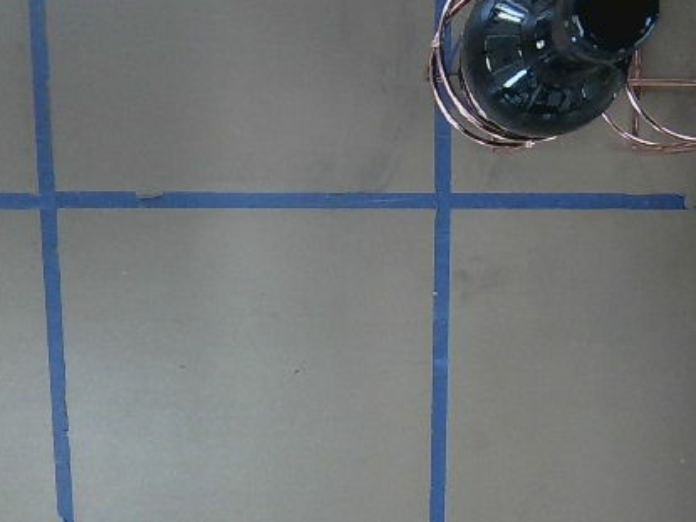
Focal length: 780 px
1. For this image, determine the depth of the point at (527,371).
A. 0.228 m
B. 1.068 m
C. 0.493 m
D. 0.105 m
C
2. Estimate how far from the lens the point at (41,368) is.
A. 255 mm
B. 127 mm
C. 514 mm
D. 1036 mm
C
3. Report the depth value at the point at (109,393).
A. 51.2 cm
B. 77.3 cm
A
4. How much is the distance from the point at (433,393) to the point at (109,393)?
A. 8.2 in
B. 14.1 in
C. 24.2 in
A
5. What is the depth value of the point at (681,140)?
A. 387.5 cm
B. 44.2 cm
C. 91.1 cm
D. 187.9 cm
B
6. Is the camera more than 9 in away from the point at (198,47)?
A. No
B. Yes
B
